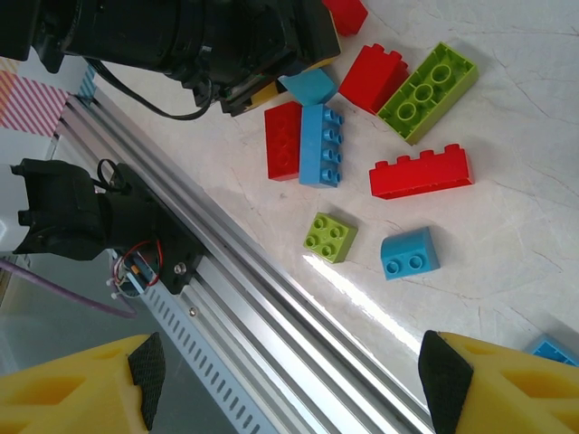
- Copying the photo's arrangement of the aluminium rail located at <271, 307> and the sloped blue lego located at <409, 253> onto a shelf, which side would the aluminium rail located at <271, 307> occupy, right or left?
(A) right
(B) left
- B
- Would a gripper entering from the left border of the photo reach the sloped blue lego located at <409, 253> sooner than one entering from the right border?
(A) no
(B) yes
- A
- If you index the photo as a matrix with rows counted from the top, does the long red lego located at <421, 172> sit in a later row than the aluminium rail located at <271, 307>?
(A) yes
(B) no
- B
- If the long red lego located at <421, 172> slides right in the image, does the sideways gap between it and the small lime green lego located at <330, 237> get smaller?
(A) yes
(B) no
- B
- To slide the aluminium rail located at <271, 307> horizontally in the image until it touches the long red lego located at <421, 172>, which way does the aluminium rail located at <271, 307> move, right or left?
(A) left
(B) right
- B
